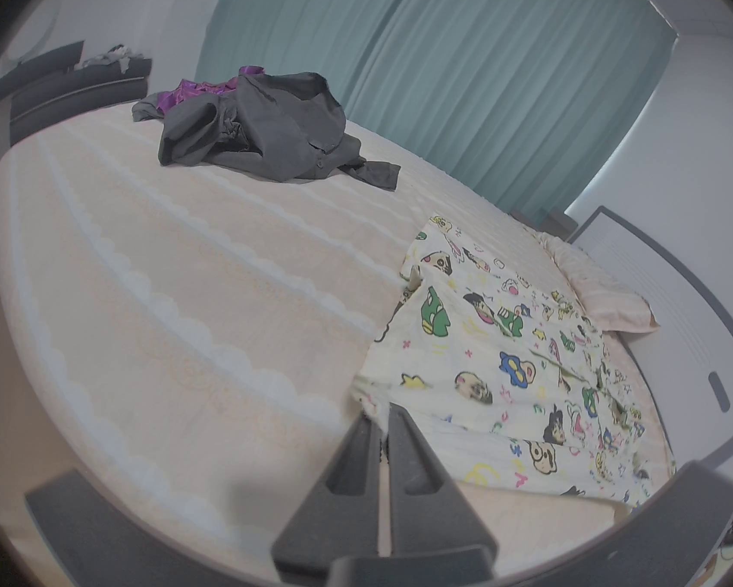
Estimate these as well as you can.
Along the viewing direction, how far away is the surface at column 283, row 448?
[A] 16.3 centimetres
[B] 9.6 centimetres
B
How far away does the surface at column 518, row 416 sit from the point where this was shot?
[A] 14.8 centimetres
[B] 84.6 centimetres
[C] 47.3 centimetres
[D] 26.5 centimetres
A
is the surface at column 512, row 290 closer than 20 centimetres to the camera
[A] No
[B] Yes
A
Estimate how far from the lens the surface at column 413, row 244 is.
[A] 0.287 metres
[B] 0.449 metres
A
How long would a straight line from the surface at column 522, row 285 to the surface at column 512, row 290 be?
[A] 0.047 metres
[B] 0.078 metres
B
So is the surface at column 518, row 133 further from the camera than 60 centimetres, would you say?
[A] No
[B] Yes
B
